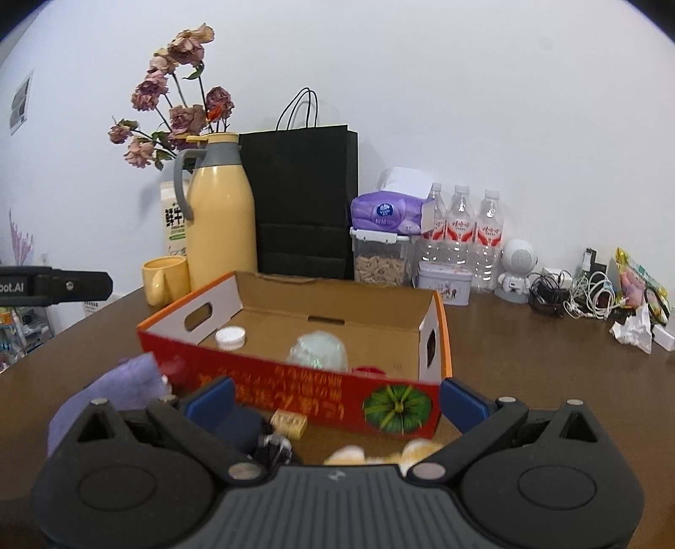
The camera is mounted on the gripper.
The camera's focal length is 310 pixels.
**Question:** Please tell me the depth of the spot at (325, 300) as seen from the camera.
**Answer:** 48.3 cm.

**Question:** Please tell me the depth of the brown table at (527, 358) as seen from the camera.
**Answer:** 39.5 cm.

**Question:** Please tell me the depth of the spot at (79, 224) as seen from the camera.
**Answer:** 92.9 cm.

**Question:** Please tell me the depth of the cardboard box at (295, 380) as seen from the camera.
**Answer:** 26.7 cm.

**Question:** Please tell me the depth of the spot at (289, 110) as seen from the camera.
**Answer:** 62.8 cm.

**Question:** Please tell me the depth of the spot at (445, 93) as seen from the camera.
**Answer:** 53.6 cm.

